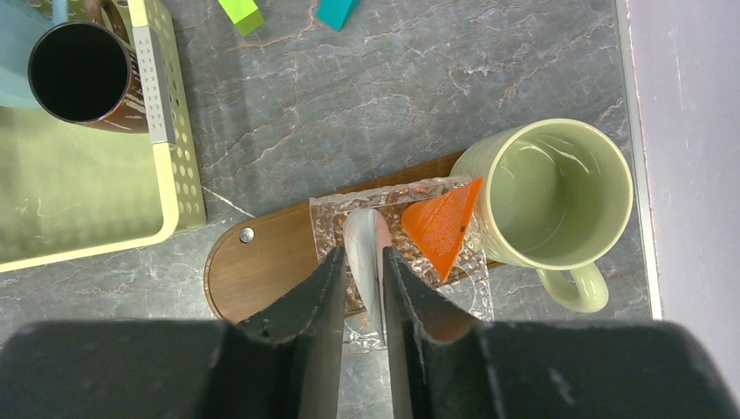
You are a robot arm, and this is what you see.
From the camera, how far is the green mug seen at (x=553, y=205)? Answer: 30 centimetres
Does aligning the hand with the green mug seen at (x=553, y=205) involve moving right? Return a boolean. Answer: true
